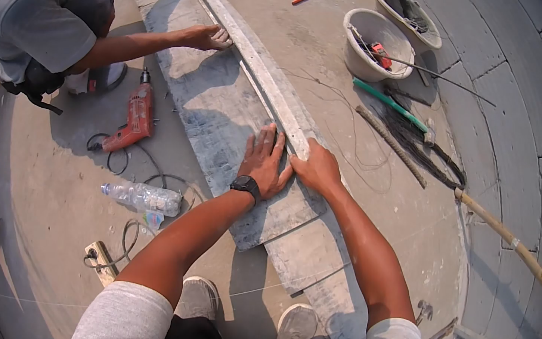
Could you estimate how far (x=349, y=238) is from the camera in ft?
1.27

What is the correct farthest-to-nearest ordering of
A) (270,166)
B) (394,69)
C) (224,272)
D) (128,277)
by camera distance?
(394,69) > (224,272) > (270,166) > (128,277)

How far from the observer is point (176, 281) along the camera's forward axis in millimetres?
252

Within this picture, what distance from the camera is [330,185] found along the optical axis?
424mm

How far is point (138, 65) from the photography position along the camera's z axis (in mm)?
606

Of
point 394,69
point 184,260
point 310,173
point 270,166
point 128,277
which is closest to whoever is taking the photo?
point 128,277

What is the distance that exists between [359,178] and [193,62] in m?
0.58

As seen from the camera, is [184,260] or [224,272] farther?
[224,272]

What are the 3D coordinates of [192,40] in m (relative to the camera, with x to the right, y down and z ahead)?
(-0.173, -0.308, 0.456)

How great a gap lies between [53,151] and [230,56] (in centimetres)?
68.6

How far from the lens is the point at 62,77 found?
0.44 m

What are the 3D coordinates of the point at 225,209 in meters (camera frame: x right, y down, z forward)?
(-0.079, 0.070, 0.394)

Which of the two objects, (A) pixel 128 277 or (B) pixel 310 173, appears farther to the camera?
(B) pixel 310 173

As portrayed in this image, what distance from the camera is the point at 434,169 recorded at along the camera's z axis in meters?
0.67

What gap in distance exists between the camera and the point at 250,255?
57.4 centimetres

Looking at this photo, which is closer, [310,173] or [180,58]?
[310,173]

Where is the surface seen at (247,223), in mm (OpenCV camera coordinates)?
(-55, 127, 528)

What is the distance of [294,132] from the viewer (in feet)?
1.63

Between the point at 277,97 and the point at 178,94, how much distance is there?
0.872 ft

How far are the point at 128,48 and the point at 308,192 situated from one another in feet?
1.79

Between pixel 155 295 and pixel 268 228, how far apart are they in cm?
35.2

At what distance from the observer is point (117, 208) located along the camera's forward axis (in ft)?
1.81

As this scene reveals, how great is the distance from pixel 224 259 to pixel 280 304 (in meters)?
0.21
